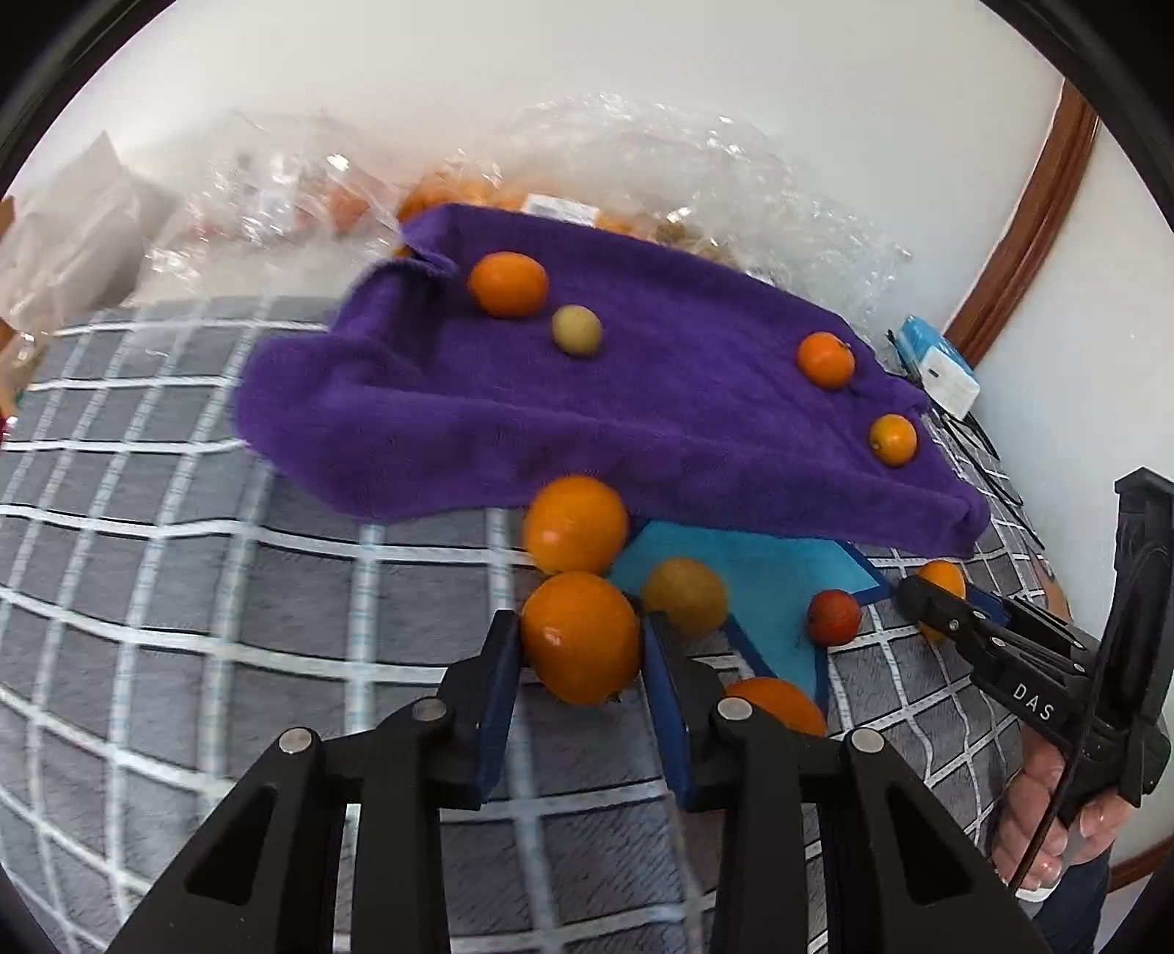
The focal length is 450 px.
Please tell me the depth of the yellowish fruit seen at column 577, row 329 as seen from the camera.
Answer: It's roughly 20.0 cm from the lens.
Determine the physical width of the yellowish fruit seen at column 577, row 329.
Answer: Somewhere near 2.3 cm.
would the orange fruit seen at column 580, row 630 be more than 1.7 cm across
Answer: Yes.
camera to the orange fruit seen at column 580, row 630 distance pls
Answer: Maybe 10.6 cm.
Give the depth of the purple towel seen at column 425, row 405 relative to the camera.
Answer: Estimated at 11.9 cm.
